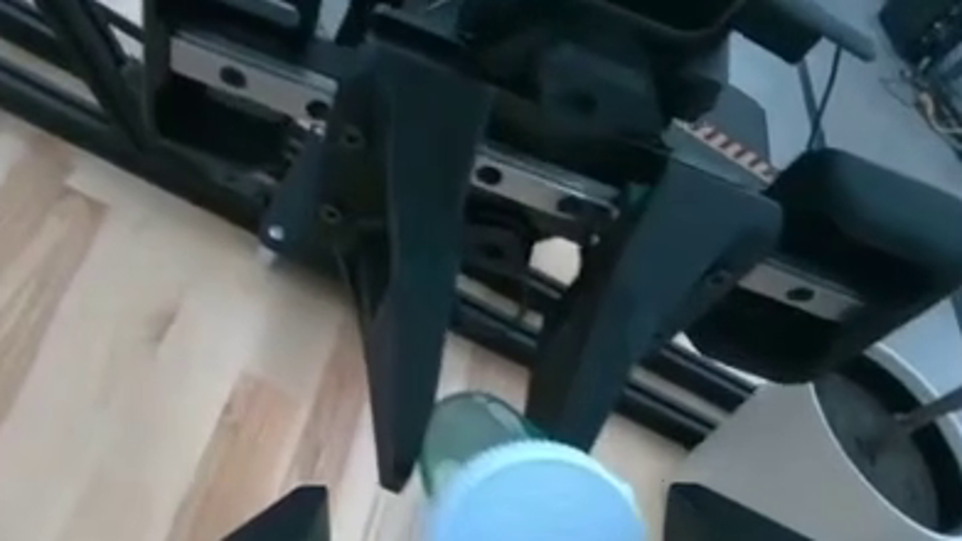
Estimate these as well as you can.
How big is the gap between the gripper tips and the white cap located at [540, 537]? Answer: 1.7 centimeters
